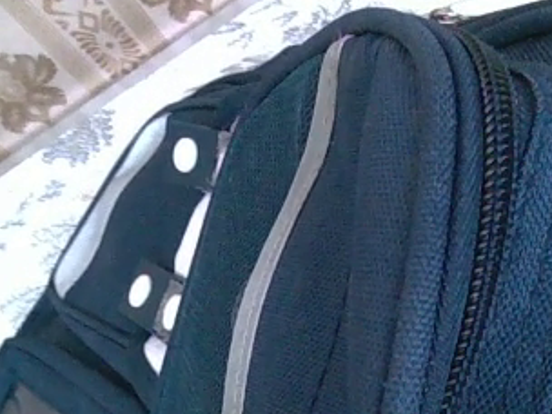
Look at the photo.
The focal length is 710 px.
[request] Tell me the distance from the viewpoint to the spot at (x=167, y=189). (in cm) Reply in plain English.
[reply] The photo places the spot at (x=167, y=189) at a depth of 35.0 centimetres.
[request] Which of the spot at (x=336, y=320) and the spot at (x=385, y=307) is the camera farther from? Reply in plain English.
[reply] Seen from the camera, of the spot at (x=336, y=320) and the spot at (x=385, y=307) the further one is the spot at (x=336, y=320).
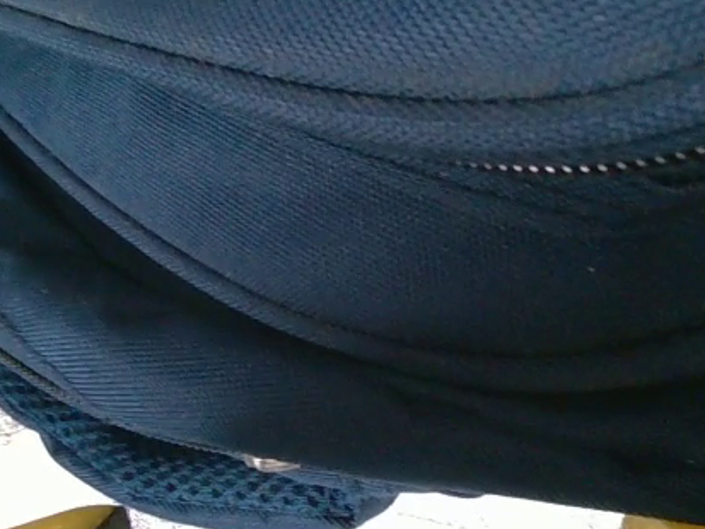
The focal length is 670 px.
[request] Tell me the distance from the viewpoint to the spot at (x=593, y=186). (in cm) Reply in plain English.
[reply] The photo places the spot at (x=593, y=186) at a depth of 7.0 centimetres.
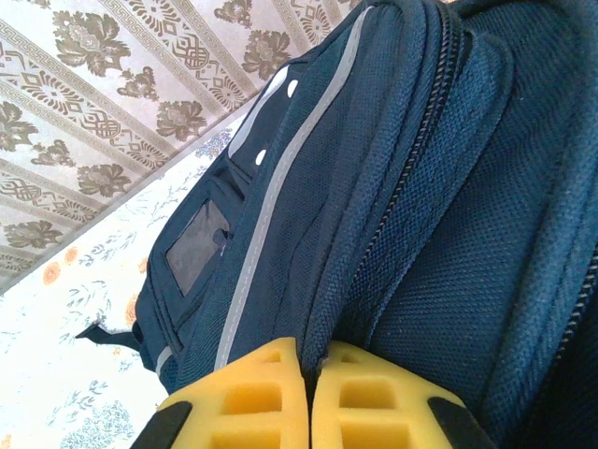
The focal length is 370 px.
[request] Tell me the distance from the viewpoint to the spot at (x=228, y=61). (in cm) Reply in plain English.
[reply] The photo places the spot at (x=228, y=61) at a depth of 44.2 centimetres.
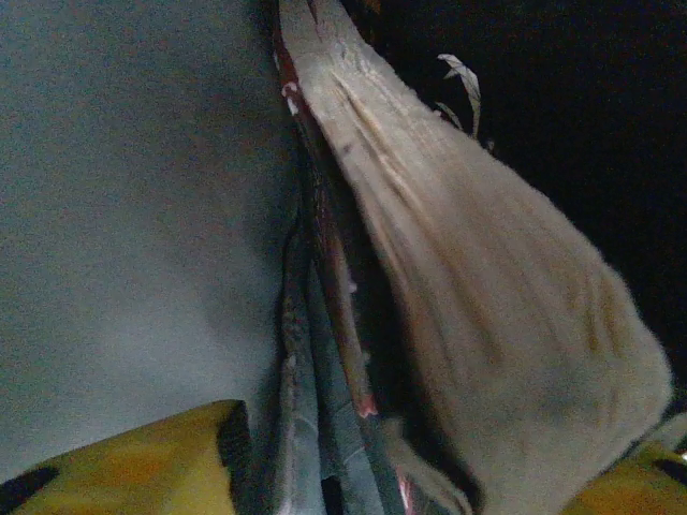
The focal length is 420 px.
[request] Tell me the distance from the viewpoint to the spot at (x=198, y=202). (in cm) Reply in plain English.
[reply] The photo places the spot at (x=198, y=202) at a depth of 14.0 centimetres.
